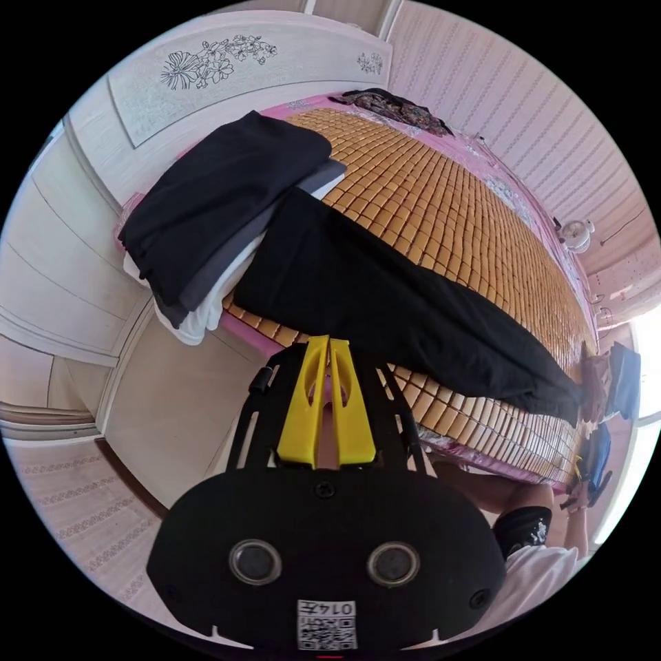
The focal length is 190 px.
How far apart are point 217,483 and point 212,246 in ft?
0.801

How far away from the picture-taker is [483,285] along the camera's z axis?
32.0 cm

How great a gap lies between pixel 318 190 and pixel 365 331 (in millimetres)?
235

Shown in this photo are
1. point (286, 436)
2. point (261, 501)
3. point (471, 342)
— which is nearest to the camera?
point (261, 501)

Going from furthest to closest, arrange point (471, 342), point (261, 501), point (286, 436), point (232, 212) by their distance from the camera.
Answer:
point (471, 342), point (232, 212), point (286, 436), point (261, 501)

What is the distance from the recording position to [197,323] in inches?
9.12

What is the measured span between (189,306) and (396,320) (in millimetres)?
269

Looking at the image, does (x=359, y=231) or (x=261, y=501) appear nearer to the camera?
(x=261, y=501)

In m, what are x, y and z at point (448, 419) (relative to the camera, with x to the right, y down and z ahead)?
(0.178, 0.125, 0.250)

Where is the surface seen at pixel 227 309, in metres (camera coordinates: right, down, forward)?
(-0.143, -0.038, 0.241)

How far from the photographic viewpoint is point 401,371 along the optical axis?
25.5 centimetres

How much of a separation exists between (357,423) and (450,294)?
0.268 m

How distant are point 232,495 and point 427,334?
0.869 ft

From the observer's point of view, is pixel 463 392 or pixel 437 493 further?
pixel 463 392

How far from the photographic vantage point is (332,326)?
23.8cm

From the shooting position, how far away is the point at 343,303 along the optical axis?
0.242m

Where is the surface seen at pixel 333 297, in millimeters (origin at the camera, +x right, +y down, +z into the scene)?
(2, -51, 242)

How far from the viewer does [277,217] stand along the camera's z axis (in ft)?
0.734

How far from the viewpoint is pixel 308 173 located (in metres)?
0.227

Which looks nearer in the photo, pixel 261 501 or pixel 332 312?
pixel 261 501

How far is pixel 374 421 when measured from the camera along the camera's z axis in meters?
0.072

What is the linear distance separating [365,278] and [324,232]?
89mm

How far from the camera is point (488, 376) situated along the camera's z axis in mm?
245
